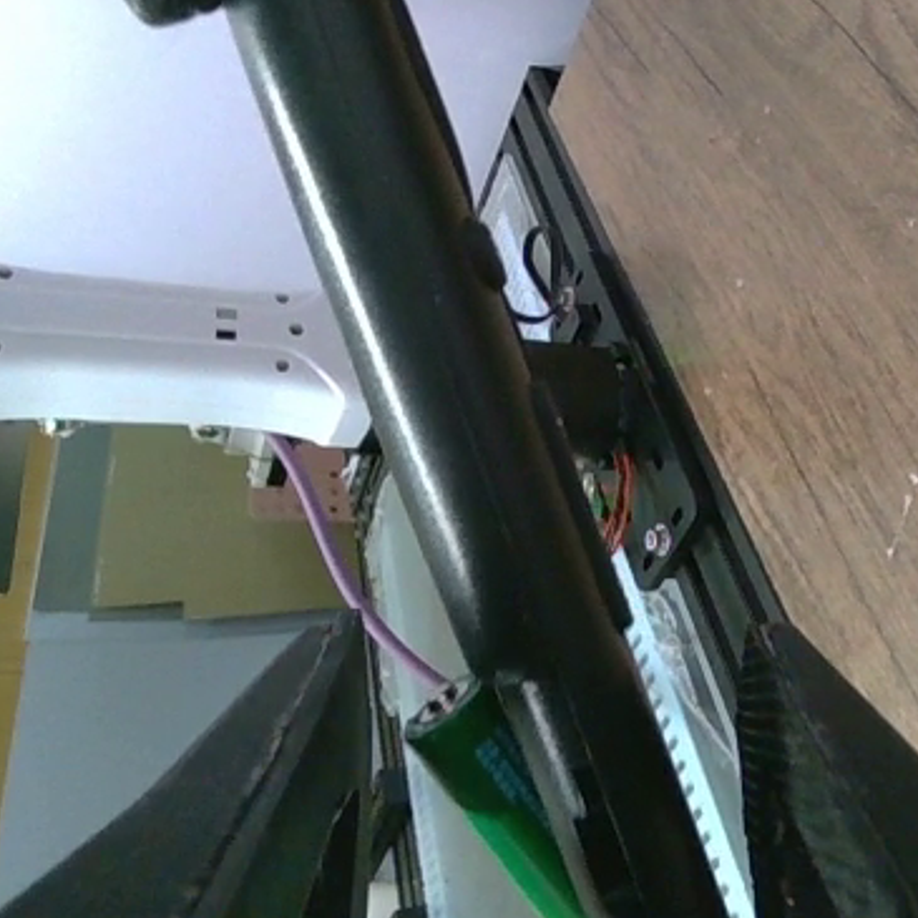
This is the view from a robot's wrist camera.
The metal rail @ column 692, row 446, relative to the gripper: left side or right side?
right
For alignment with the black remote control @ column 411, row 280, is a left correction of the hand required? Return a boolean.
true
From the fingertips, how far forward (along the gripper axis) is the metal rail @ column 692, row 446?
33.7 centimeters
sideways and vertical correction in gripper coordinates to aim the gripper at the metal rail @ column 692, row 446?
right: 4.9 centimeters and down: 18.3 centimeters
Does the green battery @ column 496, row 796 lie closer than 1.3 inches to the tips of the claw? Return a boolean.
true
